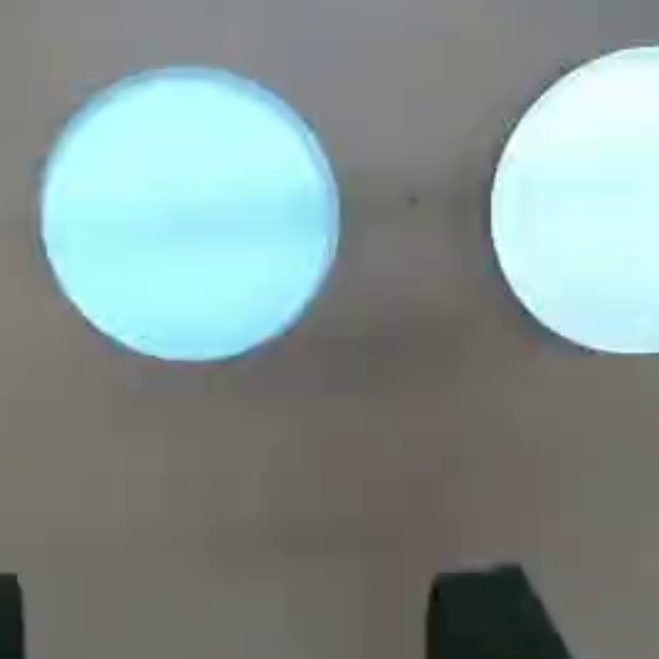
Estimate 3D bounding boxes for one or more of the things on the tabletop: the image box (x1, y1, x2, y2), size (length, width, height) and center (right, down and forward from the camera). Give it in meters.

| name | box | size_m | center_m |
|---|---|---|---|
| white plate | [39, 69, 338, 360] | [0.170, 0.169, 0.031] | [-0.082, -0.068, 0.566] |

